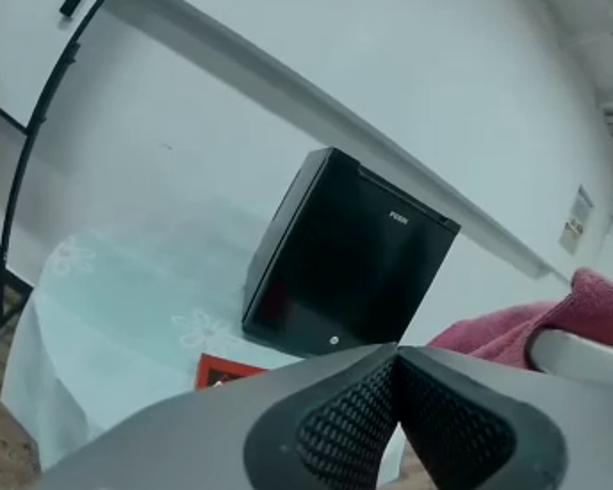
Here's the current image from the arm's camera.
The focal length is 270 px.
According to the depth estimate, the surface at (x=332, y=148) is 53.3 cm from the camera.
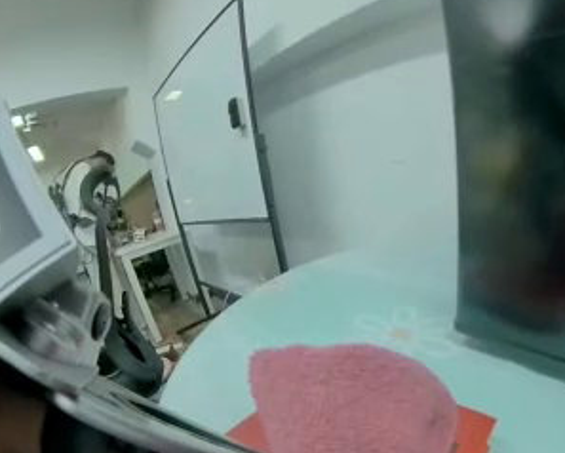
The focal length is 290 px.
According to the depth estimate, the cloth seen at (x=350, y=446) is 5.2 cm from the camera.
